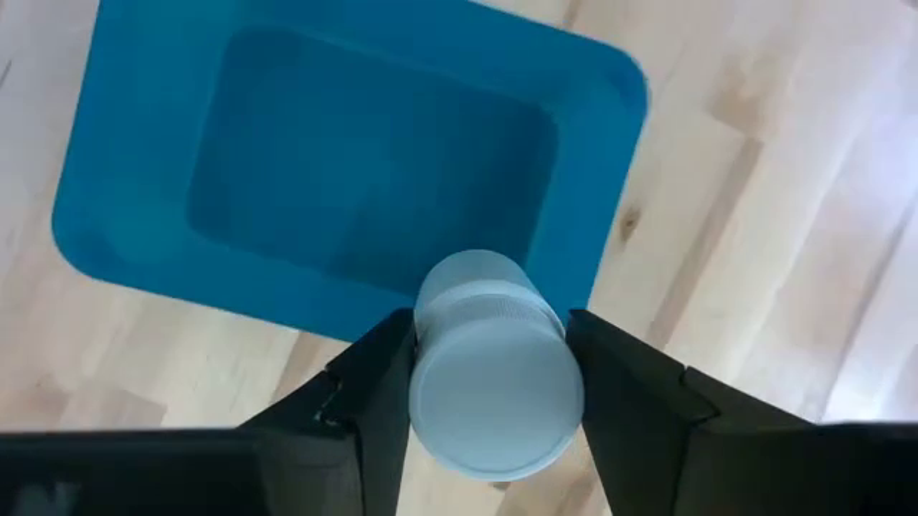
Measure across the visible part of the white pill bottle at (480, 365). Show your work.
Physical size ~ 3.2 cm
Endpoints: (415, 365), (577, 365)
Apparent size = 577 - 415 = 162 px
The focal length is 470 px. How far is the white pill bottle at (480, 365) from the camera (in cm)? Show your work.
Depth = focal length * physical size / apparent size = 470 * 3.2 / 162 = 9.3 cm
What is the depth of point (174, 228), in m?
0.21
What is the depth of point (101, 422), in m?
0.22
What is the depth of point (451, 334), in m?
0.09
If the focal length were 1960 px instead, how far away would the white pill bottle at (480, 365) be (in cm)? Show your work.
Depth = focal length * physical size / apparent size = 1960 * 3.2 / 162 = 38.7 cm
